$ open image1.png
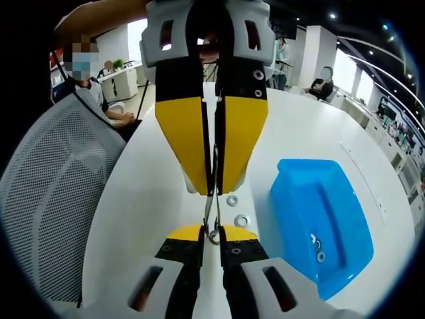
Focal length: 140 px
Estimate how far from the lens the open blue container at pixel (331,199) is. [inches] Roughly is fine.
About 6 inches

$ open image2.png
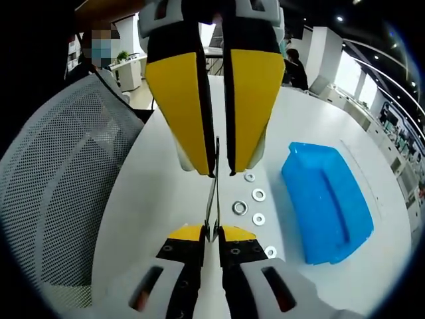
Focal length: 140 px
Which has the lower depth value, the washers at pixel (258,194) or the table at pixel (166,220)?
The table

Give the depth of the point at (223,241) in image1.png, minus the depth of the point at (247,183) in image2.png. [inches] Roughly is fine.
-4 inches

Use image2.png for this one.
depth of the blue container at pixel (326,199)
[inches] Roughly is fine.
About 7 inches

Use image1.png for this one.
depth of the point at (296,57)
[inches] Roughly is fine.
About 105 inches

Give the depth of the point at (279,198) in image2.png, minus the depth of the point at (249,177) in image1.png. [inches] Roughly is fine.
-1 inch

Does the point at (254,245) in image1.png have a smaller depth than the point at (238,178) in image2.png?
Yep

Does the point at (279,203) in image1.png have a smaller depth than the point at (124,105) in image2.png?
Yep

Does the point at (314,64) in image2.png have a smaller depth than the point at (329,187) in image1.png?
Nope

